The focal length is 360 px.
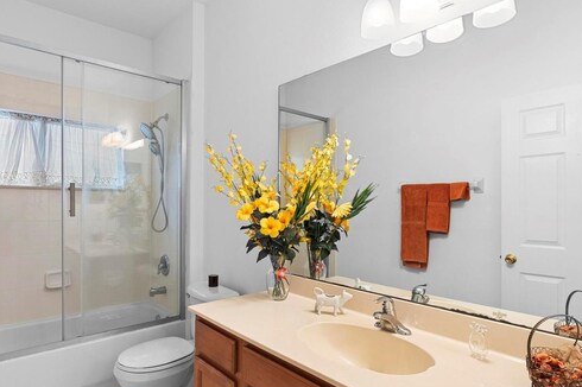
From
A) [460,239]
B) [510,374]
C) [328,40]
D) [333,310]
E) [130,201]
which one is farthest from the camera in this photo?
[130,201]

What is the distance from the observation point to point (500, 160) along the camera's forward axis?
1.17 metres

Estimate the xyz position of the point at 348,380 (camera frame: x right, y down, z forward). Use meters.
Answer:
(0.15, 0.48, 0.89)

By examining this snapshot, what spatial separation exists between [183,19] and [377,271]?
247cm

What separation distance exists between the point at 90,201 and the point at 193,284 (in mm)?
880

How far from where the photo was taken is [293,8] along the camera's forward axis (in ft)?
6.52

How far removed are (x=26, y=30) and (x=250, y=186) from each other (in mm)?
2407

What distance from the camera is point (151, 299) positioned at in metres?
2.61

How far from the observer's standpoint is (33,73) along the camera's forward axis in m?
2.64

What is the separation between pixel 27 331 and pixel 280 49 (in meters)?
2.61

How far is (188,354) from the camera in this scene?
1.97m

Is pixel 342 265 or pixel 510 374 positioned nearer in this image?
pixel 510 374

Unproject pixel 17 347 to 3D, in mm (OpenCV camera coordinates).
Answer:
(-1906, 1072, 2372)

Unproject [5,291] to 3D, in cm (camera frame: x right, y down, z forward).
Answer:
(-205, 71, 247)

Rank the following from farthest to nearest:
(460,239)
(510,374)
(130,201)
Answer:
(130,201)
(460,239)
(510,374)

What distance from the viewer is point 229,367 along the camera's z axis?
4.30 ft

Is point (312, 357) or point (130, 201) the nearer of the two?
point (312, 357)

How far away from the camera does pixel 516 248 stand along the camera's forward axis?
1.12 m

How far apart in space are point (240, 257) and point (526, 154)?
1.65m

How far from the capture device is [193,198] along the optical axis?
2635 millimetres

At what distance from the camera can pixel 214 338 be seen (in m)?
1.41

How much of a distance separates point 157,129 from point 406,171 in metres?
1.95
